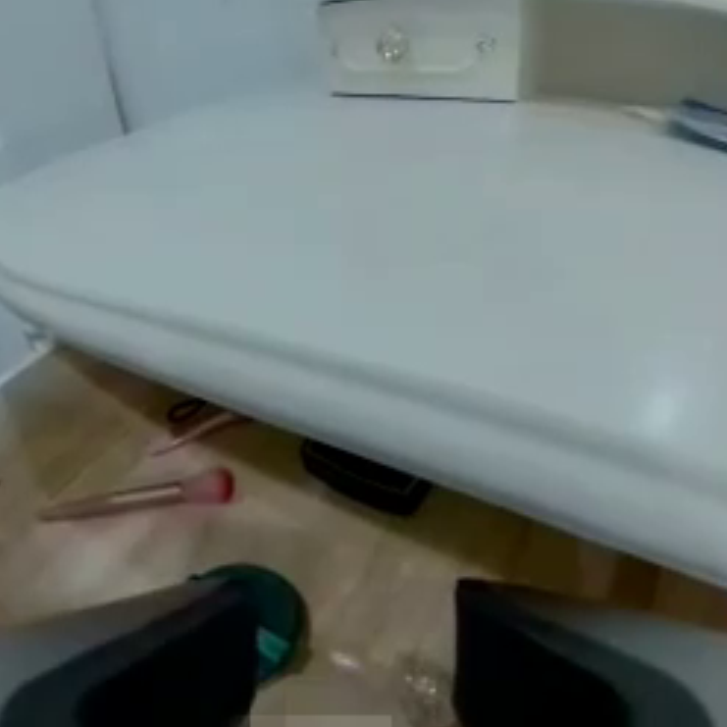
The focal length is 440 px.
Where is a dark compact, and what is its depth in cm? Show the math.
Location: (369, 478)
Edges: (302, 458), (423, 503)
Span in pixels = sqrt((423 - 302)^2 + (503 - 458)^2) = 129 px
Real span: about 6.5 cm
Distance from the camera = focal length * real span / span in pixels = 440 * 6.5 / 129 = 22.2 cm
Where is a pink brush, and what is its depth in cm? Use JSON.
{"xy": [139, 495], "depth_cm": 21.8}
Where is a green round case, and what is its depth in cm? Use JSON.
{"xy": [272, 610], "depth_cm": 17.3}
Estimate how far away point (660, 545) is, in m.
0.069
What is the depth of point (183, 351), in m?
0.112
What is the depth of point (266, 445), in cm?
24.4
